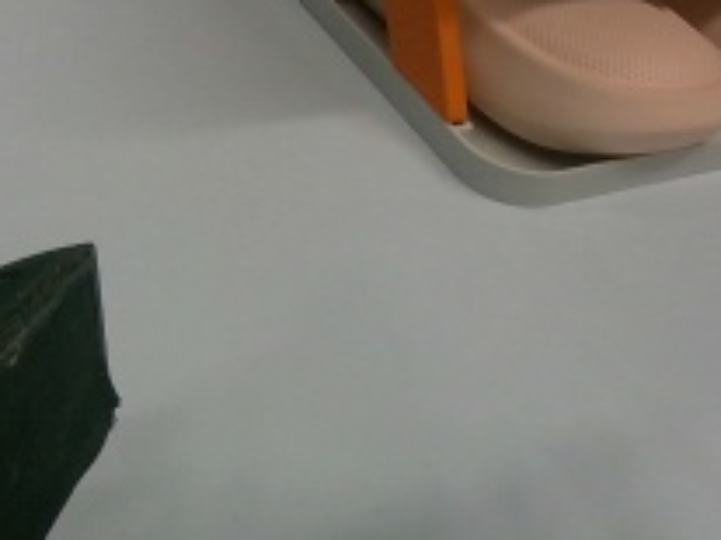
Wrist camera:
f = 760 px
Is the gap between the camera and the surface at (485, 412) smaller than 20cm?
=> Yes.
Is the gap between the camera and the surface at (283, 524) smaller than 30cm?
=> Yes.
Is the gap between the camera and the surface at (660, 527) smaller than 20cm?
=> Yes.
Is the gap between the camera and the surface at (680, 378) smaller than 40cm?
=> Yes.
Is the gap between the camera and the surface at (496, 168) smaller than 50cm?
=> Yes.
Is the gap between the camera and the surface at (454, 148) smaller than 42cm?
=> Yes.
